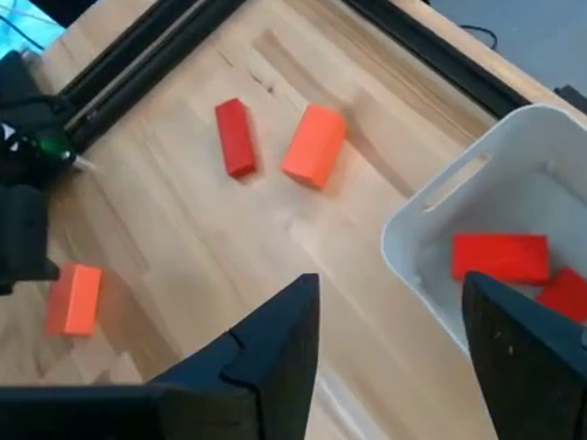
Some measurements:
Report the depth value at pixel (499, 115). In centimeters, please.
Pixel (499, 115) sits about 33.7 centimeters away.
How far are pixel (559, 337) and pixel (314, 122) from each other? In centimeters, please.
It's about 32.7 centimeters.
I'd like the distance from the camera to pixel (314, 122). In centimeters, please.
37.8 centimeters.
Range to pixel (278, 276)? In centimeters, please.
It's 38.1 centimeters away.
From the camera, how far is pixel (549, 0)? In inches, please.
About 49.7 inches.
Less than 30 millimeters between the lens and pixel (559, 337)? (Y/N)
N.
